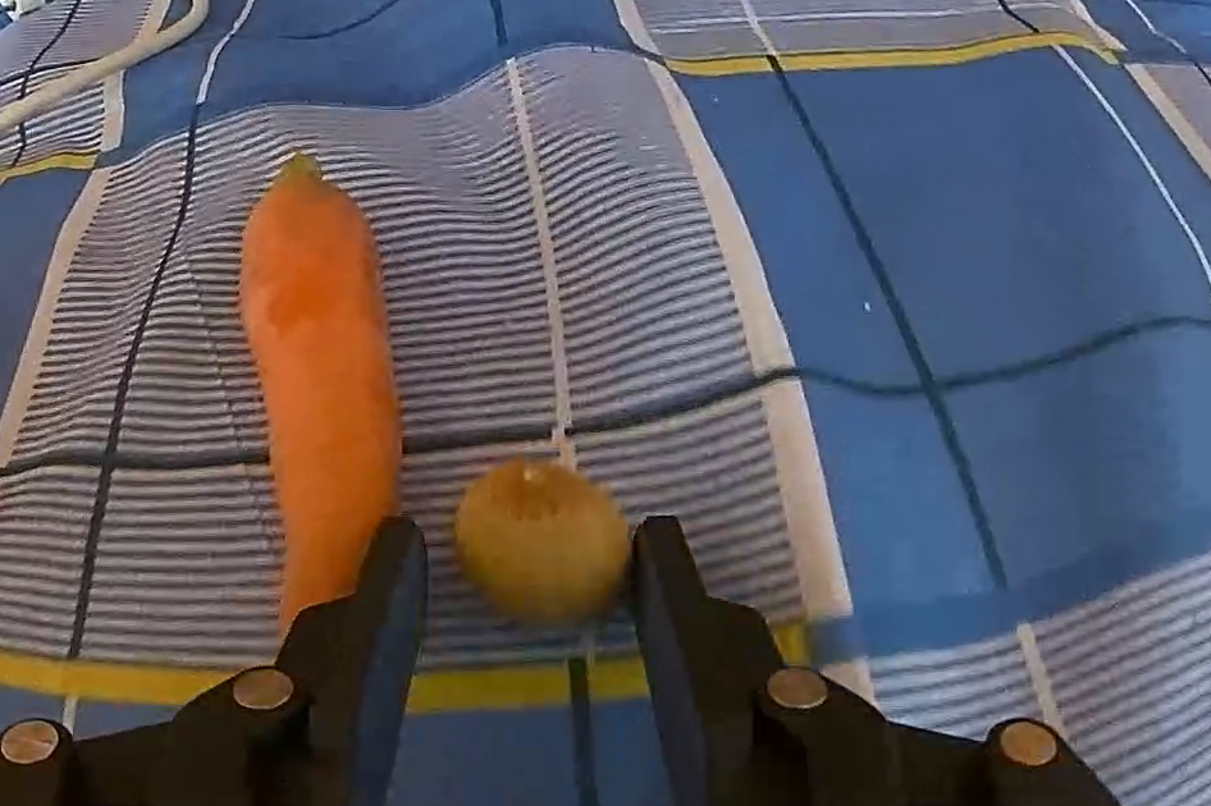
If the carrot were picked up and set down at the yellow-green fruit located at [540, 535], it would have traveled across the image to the right.
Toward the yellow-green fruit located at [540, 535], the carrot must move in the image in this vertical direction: down.
